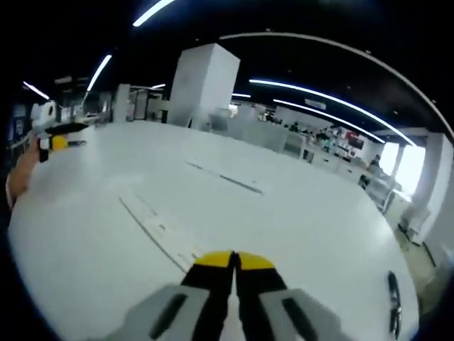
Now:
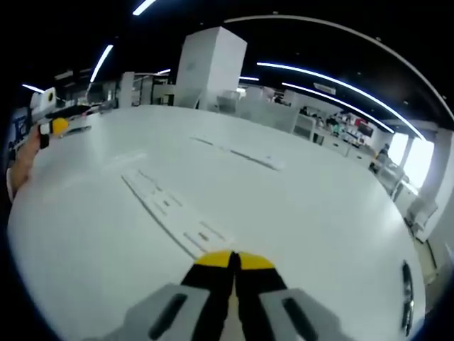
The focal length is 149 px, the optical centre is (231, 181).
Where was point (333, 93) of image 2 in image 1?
[324, 108]
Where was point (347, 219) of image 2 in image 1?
[330, 237]
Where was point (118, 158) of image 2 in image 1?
[114, 179]
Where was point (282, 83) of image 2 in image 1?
[273, 100]
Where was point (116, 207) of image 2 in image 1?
[117, 228]
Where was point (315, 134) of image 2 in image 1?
[305, 151]
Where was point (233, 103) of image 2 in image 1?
[224, 121]
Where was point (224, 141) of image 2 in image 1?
[214, 165]
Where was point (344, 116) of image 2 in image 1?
[335, 130]
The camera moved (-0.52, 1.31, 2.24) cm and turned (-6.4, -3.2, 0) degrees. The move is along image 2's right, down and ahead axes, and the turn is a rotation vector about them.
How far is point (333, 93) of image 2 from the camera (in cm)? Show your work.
In image 1: (324, 108)
Lens distortion: too large to triangulate
Depth by eye ≈ 370.6 cm
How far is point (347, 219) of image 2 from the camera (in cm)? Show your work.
In image 1: (330, 237)
Lens distortion: too large to triangulate
Depth by eye ≈ 17.7 cm
